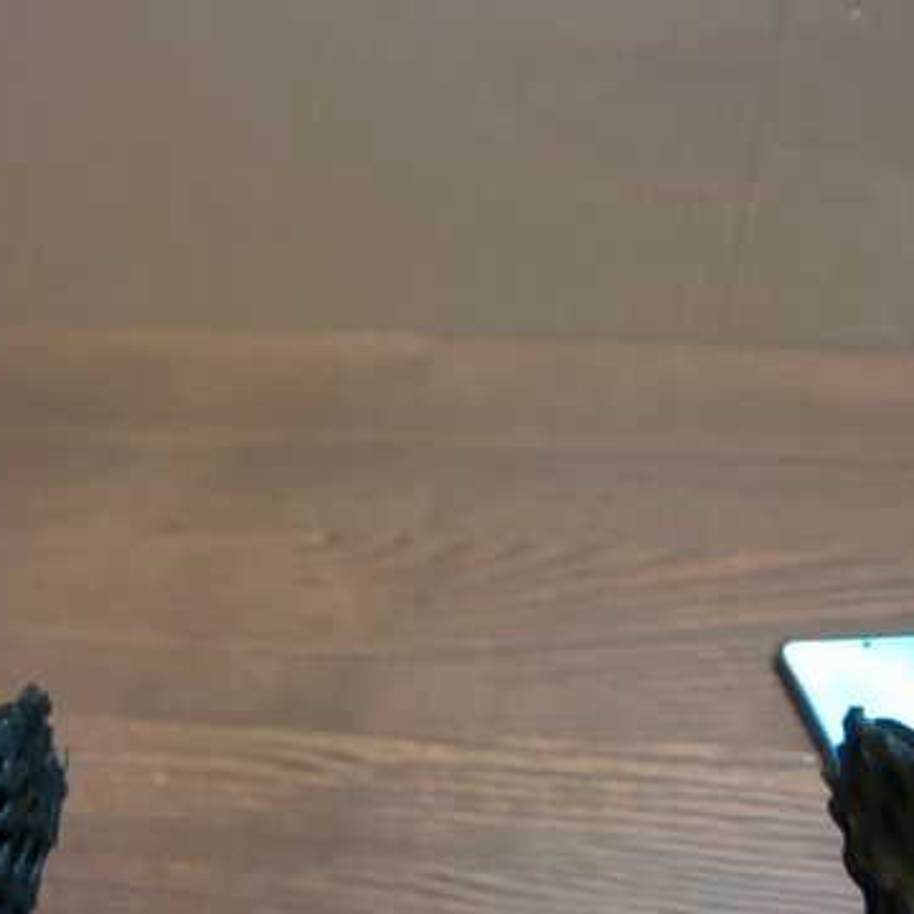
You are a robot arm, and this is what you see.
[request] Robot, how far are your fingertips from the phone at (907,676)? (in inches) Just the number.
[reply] 11.5
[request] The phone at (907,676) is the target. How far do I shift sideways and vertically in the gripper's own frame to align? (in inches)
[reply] right: 7.0 / down: 5.8
